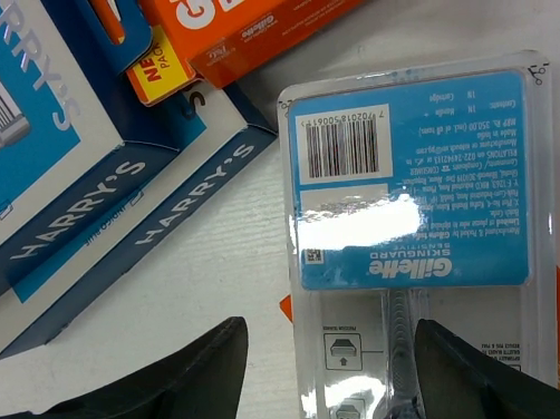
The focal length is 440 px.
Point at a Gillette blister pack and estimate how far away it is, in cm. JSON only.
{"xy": [418, 167], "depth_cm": 15.0}
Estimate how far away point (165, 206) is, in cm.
19.2
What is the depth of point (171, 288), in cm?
23.3
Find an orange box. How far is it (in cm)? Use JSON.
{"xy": [223, 39], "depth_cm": 15.1}
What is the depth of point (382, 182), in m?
0.15
